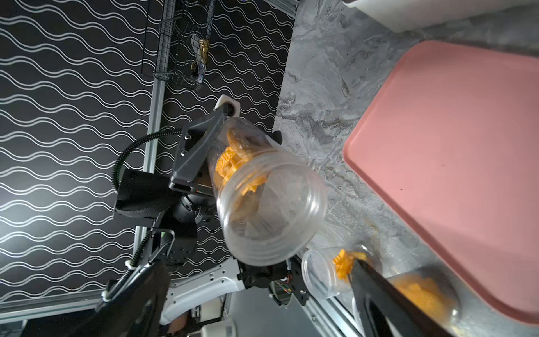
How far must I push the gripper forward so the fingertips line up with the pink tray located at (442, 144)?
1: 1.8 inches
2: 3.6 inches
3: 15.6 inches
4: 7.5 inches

4: 7.5 inches

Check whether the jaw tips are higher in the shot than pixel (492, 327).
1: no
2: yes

2: yes

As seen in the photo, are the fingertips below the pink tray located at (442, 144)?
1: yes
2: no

1: yes

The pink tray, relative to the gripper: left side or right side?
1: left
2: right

2: right

